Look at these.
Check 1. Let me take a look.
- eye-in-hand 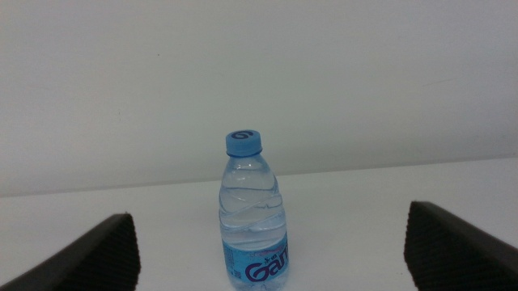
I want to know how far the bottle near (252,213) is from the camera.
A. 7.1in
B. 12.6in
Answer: B. 12.6in
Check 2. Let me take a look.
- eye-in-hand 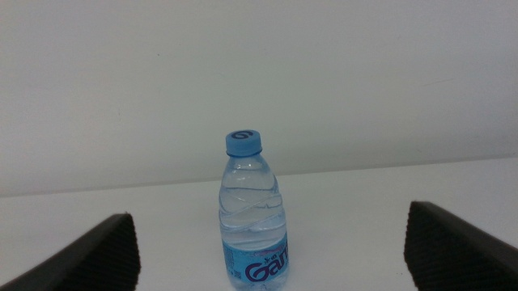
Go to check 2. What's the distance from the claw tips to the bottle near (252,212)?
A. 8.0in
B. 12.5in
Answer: A. 8.0in
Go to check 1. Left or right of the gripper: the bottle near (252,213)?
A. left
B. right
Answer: A. left
